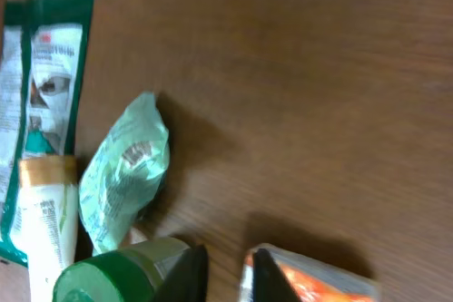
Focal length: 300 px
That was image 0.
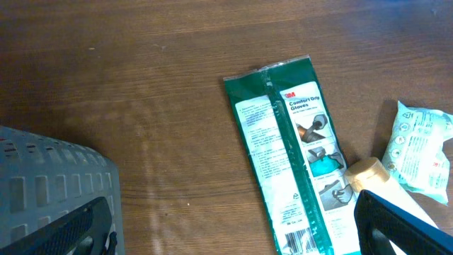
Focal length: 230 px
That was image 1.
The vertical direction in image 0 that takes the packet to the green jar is down.
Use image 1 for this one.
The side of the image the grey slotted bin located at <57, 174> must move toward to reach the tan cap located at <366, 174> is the right.
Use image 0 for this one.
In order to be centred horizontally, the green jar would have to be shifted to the right.
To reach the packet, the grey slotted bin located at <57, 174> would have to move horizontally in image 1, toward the right.
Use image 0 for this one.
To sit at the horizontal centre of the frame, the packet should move right.
